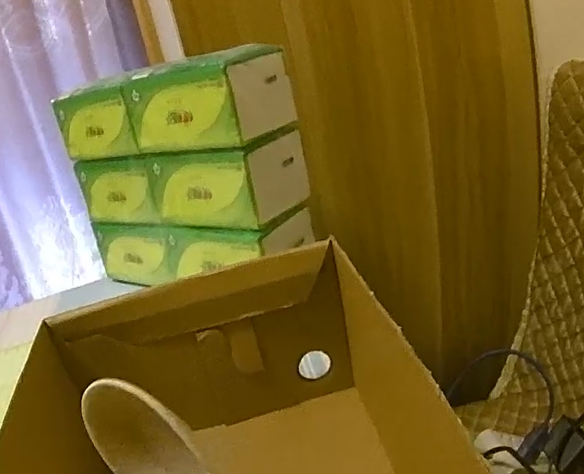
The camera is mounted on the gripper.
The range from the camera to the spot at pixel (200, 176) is 0.542 m.
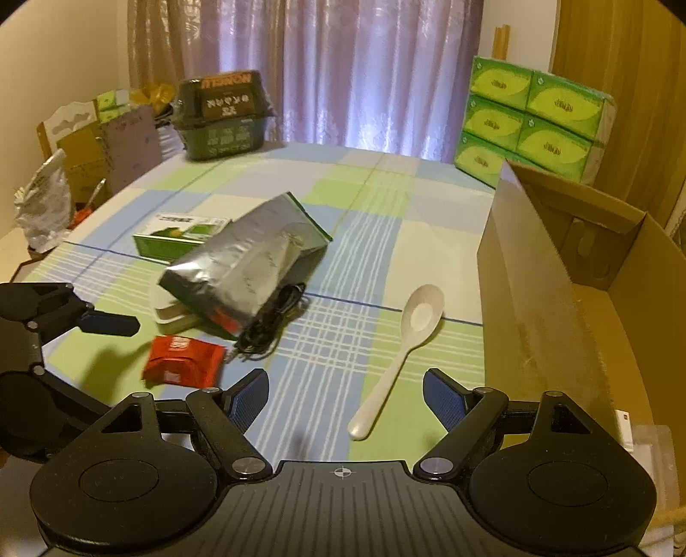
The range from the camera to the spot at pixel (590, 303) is 0.310 m.
